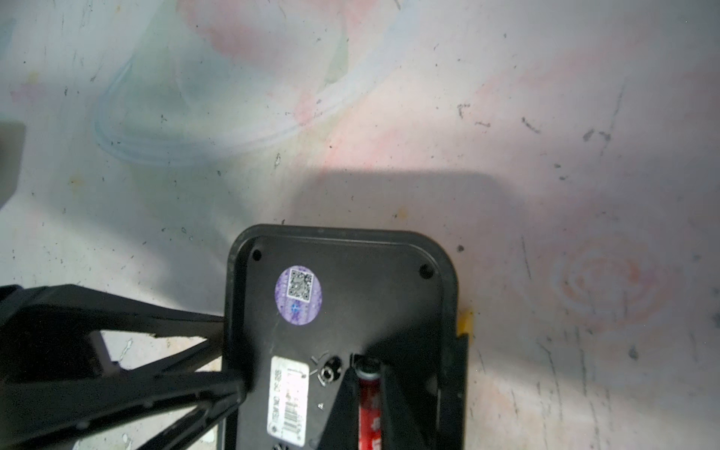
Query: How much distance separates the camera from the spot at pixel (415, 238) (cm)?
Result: About 9.6 centimeters from the camera.
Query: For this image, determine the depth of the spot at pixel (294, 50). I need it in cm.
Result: Around 15.9 centimeters.
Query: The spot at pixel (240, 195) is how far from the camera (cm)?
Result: It's roughly 16.8 centimeters from the lens.
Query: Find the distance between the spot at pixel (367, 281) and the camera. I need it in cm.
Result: It's about 10.1 centimeters away.
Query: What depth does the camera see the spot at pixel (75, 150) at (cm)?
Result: The camera is 23.5 centimeters from the spot at pixel (75, 150).
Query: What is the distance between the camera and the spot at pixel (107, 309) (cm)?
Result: It's 10.5 centimeters away.
